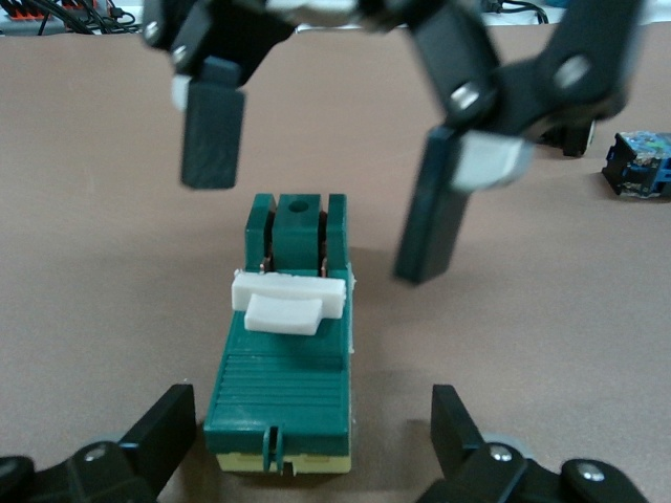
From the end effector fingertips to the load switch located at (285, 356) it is four centimetres.
